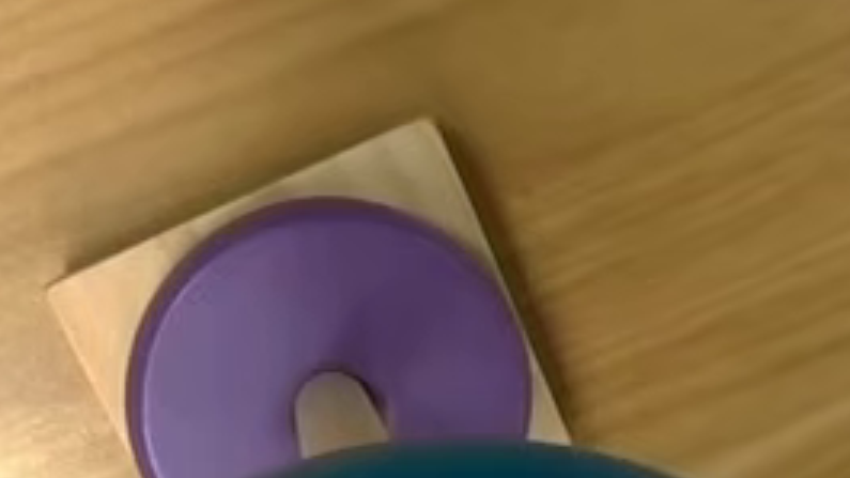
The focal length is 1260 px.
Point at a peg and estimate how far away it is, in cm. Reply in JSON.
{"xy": [341, 412], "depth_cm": 21.1}
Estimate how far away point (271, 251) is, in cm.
22.7
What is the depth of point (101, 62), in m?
0.25
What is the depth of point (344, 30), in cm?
25.9
